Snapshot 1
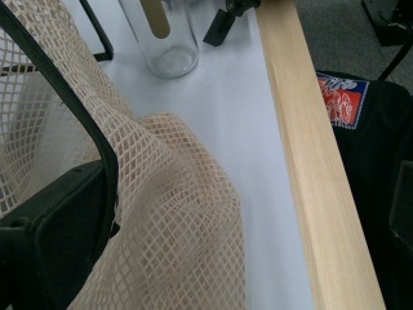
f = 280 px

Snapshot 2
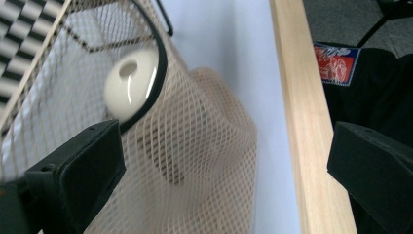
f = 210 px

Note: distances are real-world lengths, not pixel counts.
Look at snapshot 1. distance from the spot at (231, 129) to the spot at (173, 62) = 0.098 metres
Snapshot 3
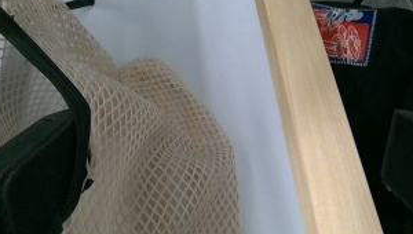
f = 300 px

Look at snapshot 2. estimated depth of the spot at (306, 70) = 0.320 metres
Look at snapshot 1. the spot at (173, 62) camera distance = 0.303 metres
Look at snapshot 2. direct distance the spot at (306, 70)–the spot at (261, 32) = 0.100 metres
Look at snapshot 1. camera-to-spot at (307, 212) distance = 0.247 metres
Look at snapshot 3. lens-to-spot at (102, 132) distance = 0.165 metres
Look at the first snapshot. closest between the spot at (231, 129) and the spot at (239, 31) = the spot at (231, 129)
